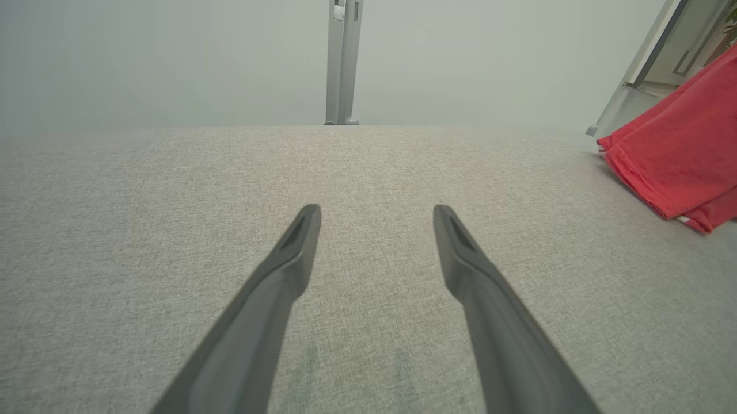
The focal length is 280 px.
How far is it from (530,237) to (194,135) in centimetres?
36.2

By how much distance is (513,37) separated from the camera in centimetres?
74.5

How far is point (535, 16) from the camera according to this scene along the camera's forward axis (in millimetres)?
729

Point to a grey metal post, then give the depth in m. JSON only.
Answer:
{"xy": [347, 60], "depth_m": 0.650}

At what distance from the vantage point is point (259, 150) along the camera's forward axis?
30.0cm

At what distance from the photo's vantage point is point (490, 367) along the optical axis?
6.0 centimetres

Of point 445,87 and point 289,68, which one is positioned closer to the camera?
point 289,68

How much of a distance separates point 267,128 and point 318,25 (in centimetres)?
35.0

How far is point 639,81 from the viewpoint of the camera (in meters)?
3.695

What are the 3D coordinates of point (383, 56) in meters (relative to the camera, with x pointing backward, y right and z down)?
(-0.672, 0.035, -0.344)

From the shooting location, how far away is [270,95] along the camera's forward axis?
632 millimetres

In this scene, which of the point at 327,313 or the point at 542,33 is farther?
the point at 542,33

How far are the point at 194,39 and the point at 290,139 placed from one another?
0.387 metres

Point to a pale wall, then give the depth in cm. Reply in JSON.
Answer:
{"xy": [144, 58], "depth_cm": 51.3}

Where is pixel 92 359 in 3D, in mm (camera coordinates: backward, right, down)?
(-126, -133, 77)

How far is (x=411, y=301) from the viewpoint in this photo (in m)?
0.176

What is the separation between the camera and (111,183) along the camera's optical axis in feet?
0.732

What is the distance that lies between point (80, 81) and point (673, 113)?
3.072 feet

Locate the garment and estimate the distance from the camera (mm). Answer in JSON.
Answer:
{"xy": [680, 149], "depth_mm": 312}

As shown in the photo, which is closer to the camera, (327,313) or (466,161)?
(327,313)
